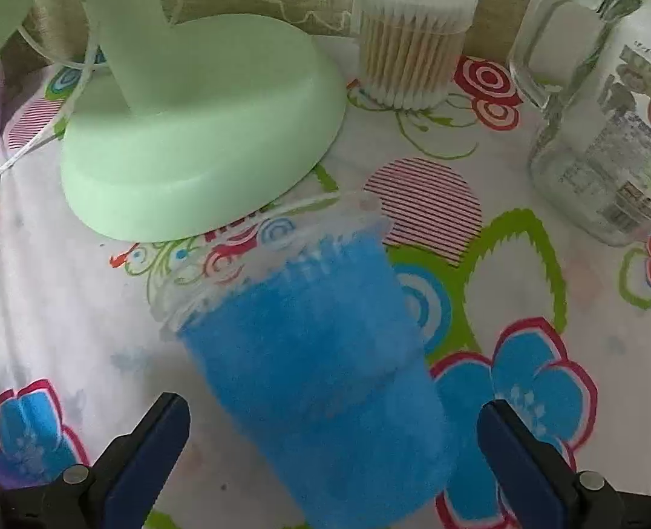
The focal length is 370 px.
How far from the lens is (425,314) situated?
0.474ft

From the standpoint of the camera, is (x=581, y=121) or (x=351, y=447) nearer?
(x=351, y=447)

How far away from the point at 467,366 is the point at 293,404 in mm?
85

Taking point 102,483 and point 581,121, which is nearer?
point 102,483

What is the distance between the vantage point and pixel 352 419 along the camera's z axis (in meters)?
0.080

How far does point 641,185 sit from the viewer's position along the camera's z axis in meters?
0.108

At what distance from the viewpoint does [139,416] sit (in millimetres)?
129

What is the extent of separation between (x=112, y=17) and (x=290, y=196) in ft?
0.385

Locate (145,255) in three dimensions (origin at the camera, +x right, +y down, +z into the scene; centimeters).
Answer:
(-8.3, -0.5, 15.8)

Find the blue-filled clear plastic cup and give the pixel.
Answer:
[316, 386]

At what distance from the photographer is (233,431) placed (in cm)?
12.8

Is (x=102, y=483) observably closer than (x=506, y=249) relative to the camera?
Yes

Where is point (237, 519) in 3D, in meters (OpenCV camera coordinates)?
(-0.034, 0.095, 0.114)

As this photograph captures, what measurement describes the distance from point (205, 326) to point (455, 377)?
99 millimetres

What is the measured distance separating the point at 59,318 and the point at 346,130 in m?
0.172

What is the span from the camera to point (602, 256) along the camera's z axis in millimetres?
154

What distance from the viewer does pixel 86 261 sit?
6.21 inches

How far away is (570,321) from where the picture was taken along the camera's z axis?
141 millimetres
